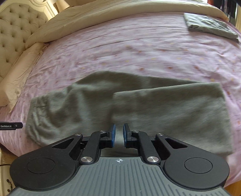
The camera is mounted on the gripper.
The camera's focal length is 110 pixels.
The segment joining the pants at x=135, y=108 and the surface at x=44, y=78 has a length of 46.1 centimetres.
The camera sees the surface at x=44, y=78 at a depth of 44.1 centimetres.
Looking through the camera, the pants at x=135, y=108 are about 23.2 centimetres away.
The estimated depth of the surface at x=38, y=121 from the camera is 28.5 centimetres.
The distance from the camera to the surface at x=65, y=94 comes out to 30.7 centimetres.
The direct distance between the surface at x=99, y=86 and the surface at x=38, y=121 works out to 22.8 centimetres.
The distance from the camera to the surface at x=195, y=56 comes out to 27.2 centimetres.
